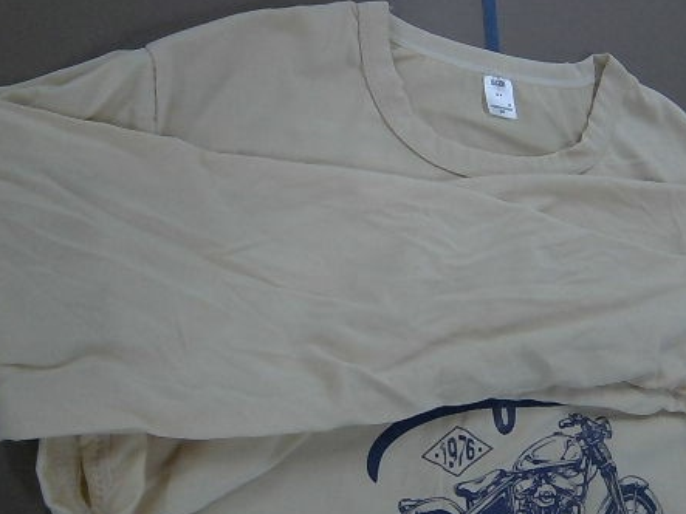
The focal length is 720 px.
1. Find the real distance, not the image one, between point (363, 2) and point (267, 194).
13 centimeters
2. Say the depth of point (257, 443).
30 centimeters
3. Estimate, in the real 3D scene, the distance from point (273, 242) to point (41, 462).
13 centimeters
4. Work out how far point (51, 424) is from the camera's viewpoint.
26 centimeters
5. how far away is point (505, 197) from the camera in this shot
38 centimeters
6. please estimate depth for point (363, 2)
38 centimeters
